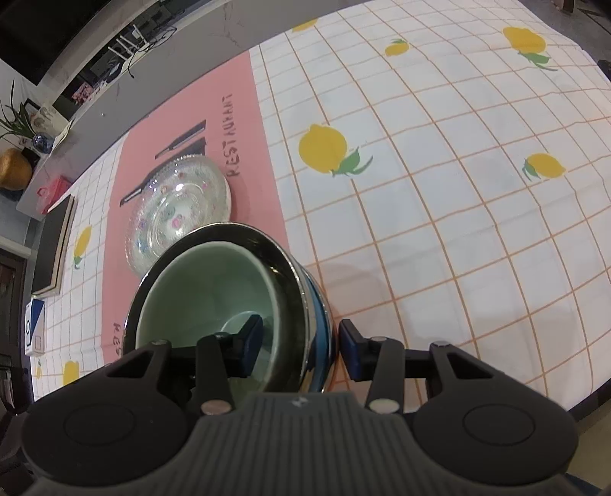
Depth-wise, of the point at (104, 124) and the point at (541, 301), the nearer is the point at (541, 301).
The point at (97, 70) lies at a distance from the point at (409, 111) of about 186 centimeters.
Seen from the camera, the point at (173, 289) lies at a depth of 14 centimeters.
